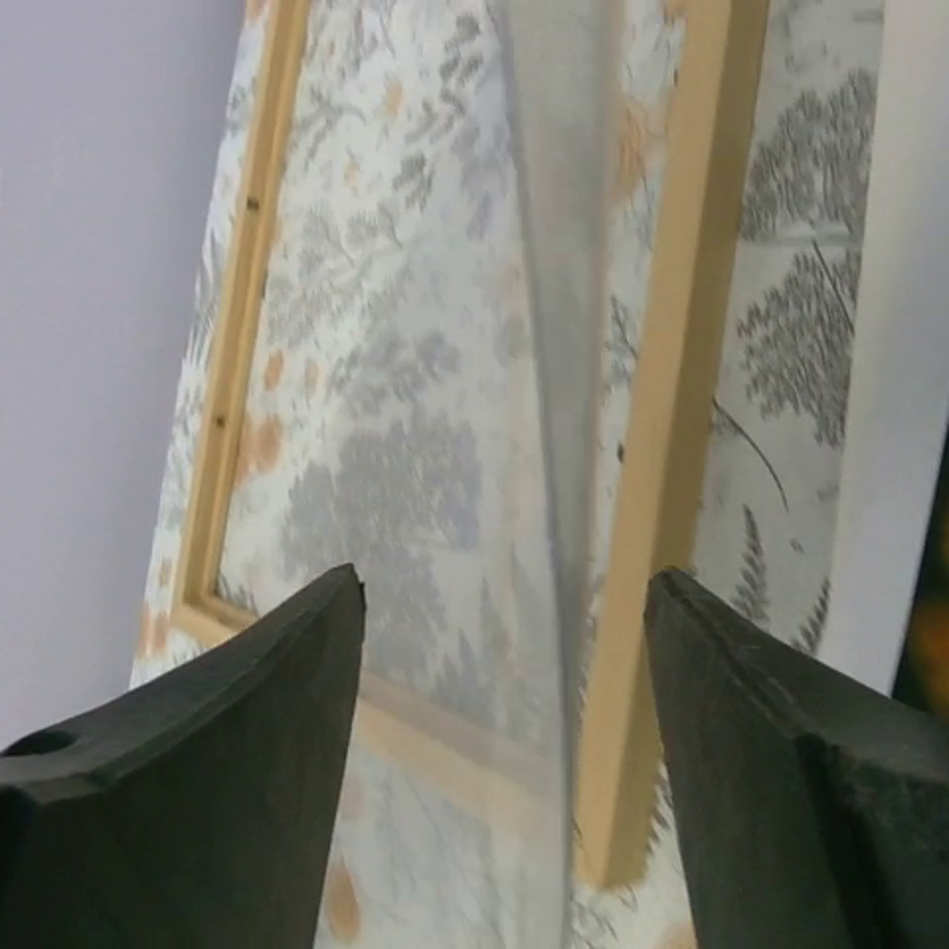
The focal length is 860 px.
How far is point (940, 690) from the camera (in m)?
0.17
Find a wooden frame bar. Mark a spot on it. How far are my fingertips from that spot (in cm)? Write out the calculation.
Where the fingertips would meet: pixel (501, 590), depth ≈ 14.9 cm
Wooden frame bar: pixel (710, 117), depth ≈ 21.9 cm
Forward = object depth - fingertip depth = 21.9 - 14.9 = 7.0 cm
Right of the fingertips ≈ 5.3 cm
Down from the fingertips ≈ -11.3 cm
Straight-line distance = √(forward² + right² + down²) = √(7.0² + 5.3² + (-11.3)²) = 14.3 cm
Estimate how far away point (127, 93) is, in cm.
57.6
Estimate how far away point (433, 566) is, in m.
0.31
